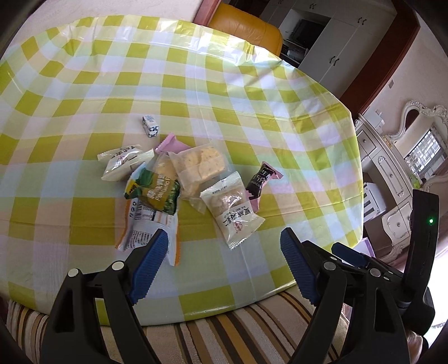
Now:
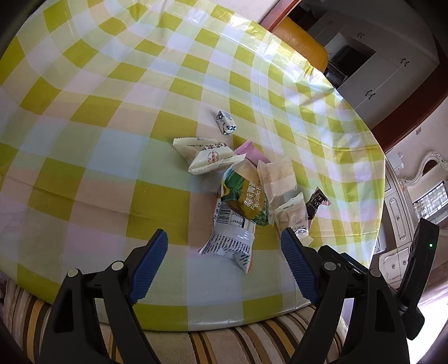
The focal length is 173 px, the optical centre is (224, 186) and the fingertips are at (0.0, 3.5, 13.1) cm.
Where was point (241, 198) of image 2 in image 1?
[144, 192]
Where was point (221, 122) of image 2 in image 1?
[146, 126]
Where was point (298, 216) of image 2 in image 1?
[235, 198]
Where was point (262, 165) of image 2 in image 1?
[173, 154]
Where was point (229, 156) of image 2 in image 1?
[133, 156]
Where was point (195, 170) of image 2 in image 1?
[105, 177]
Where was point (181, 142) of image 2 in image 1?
[104, 155]
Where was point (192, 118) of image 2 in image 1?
[120, 131]
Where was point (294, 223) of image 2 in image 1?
[230, 205]
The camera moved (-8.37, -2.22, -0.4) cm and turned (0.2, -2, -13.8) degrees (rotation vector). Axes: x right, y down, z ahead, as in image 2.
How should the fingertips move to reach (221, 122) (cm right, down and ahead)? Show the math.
In image 1: (146, 126)
Lens distortion: too large to triangulate
Estimated depth ≈ 24.4 cm
Right of the camera ≈ -0.4 cm
Down from the camera ≈ -9.4 cm
Offset = (right, down, depth) - fingertips = (-0.4, -9.4, 24.4) - (0.0, 3.5, 13.1) = (-0.4, -12.9, 11.3) cm
Is that point where the fingertips would close? no
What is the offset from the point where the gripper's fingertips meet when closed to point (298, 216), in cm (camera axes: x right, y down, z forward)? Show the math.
In image 1: (235, 198)
Lens distortion: too large to triangulate
Estimated depth ≈ 21.5 cm
Right of the camera ≈ 9.9 cm
Down from the camera ≈ 4.1 cm
Offset = (right, down, depth) - fingertips = (9.9, 4.1, 21.5) - (0.0, 3.5, 13.1) = (9.9, 0.6, 8.4) cm
Is that point where the fingertips would close? no
